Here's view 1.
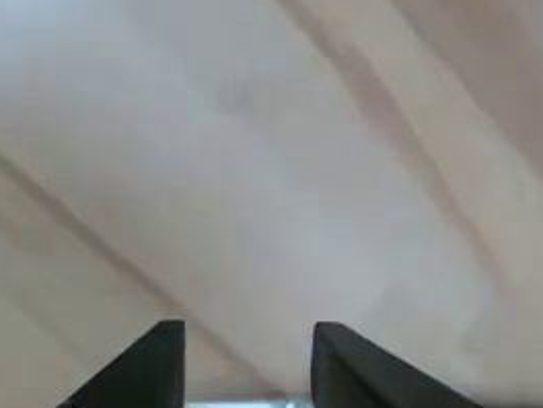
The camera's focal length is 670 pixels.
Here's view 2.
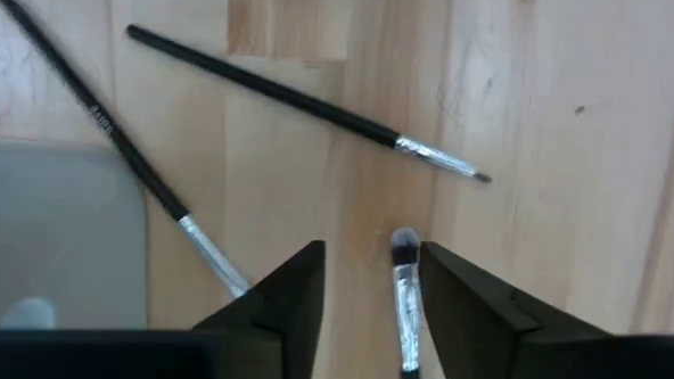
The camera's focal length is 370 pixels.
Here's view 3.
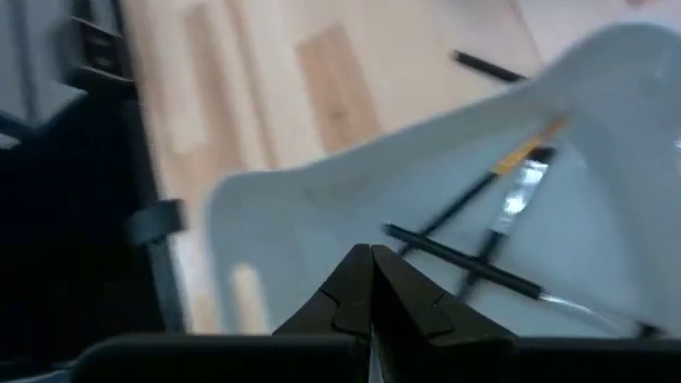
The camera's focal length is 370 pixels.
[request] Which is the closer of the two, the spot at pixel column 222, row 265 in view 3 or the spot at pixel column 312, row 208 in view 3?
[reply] the spot at pixel column 222, row 265 in view 3
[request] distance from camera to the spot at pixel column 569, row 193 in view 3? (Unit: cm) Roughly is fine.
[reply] approx. 19 cm
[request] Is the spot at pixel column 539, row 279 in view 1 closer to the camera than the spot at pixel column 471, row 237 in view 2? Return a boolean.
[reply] false
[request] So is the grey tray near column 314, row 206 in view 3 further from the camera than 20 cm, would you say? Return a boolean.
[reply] true
